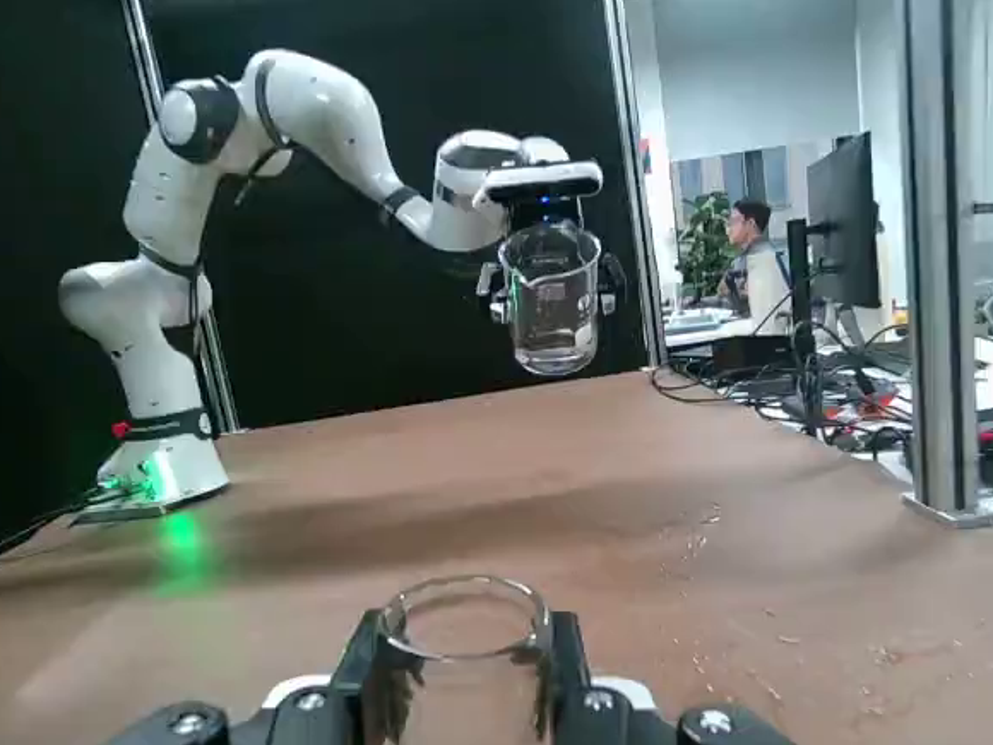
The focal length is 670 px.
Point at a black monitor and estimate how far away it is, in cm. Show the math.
Pixel: (841, 178)
Edge pixels: (840, 143), (846, 306)
Apparent span = sqrt((846 - 840)^2 + (306 - 143)^2) = 163 px
Actual span: about 32.7 cm
Distance = focal length * actual span / apparent span = 670 * 32.7 / 163 = 134.4 cm
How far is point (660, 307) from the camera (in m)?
1.789
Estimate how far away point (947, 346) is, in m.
0.586
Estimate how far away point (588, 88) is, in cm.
166.0
